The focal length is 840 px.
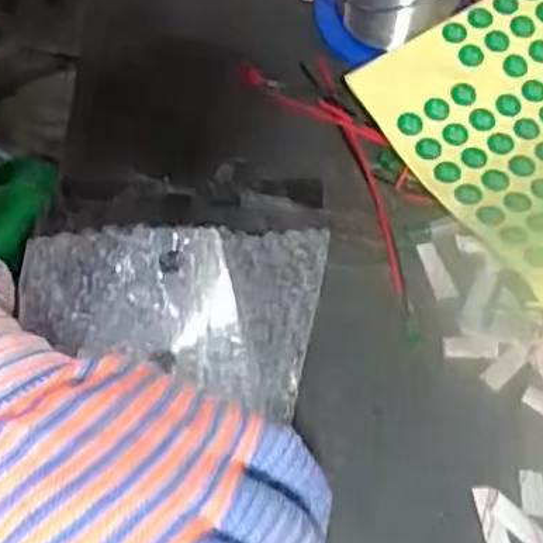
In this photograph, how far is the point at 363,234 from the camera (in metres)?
0.293

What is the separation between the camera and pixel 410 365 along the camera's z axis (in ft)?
0.885

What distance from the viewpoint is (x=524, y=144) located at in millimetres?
302

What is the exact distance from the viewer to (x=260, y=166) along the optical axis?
30.7cm

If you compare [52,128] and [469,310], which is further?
[52,128]

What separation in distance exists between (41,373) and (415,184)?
15.3 cm

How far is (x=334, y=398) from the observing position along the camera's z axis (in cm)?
26.4

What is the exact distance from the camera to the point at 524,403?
0.870ft

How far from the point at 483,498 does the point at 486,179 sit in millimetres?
109

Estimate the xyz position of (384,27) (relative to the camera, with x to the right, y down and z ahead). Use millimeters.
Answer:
(44, -95, 319)

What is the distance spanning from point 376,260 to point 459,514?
8.5 cm

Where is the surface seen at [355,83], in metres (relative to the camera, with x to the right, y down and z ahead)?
(0.032, -0.071, 0.311)

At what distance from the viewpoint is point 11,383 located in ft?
0.671

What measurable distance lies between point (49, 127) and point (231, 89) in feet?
2.245

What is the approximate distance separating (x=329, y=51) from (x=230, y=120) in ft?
0.171

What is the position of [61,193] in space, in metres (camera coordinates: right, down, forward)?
(-0.074, -0.028, 0.302)

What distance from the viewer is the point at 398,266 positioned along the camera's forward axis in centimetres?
28.8

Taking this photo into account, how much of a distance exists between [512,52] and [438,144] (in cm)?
5.1

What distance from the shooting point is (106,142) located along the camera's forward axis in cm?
31.8
